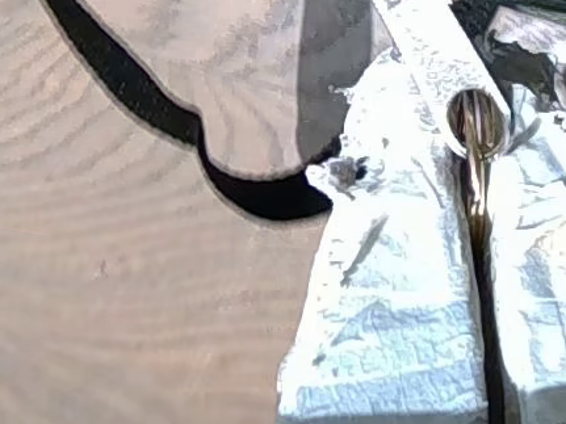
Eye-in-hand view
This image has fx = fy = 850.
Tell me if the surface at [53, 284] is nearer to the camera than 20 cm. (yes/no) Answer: no
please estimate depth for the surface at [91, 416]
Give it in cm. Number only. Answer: 37.5
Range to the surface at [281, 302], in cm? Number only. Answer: 31.5
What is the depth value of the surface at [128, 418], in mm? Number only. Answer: 365
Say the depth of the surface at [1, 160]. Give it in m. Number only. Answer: 0.368
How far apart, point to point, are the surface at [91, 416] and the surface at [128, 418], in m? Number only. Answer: 0.019
